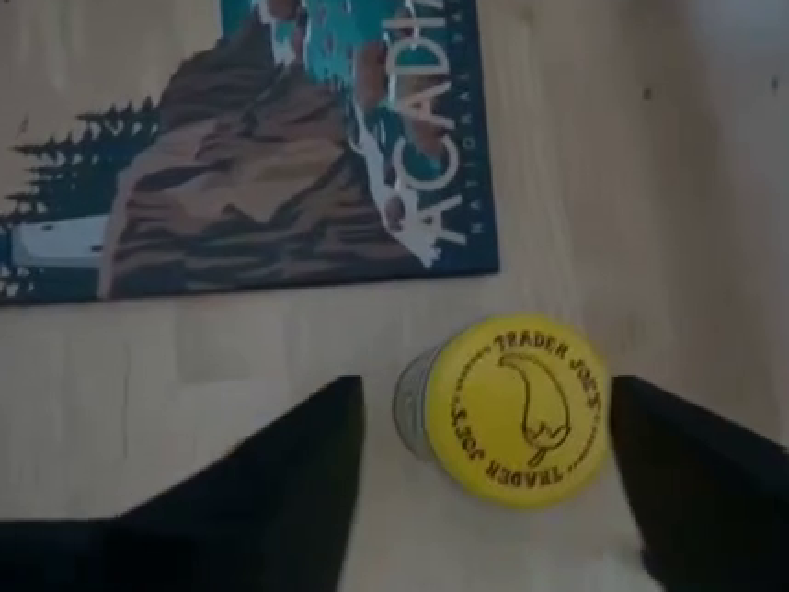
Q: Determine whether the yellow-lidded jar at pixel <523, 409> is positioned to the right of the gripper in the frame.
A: Yes
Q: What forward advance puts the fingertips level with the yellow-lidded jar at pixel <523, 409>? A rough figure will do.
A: It's 1 in.
